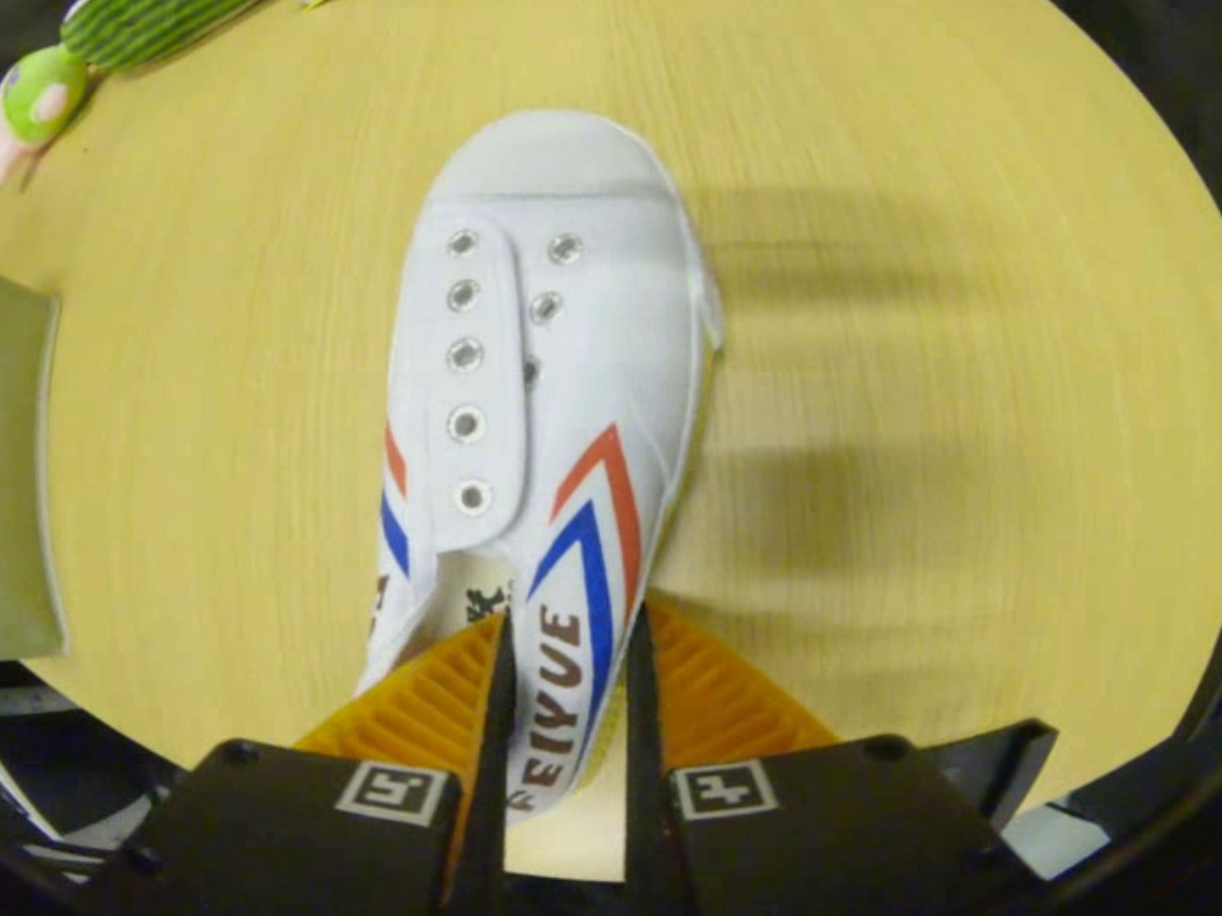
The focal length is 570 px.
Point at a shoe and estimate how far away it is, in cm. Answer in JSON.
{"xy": [558, 331], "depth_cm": 12.9}
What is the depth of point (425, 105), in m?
0.220
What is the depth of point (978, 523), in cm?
13.4
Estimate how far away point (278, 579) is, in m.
0.179
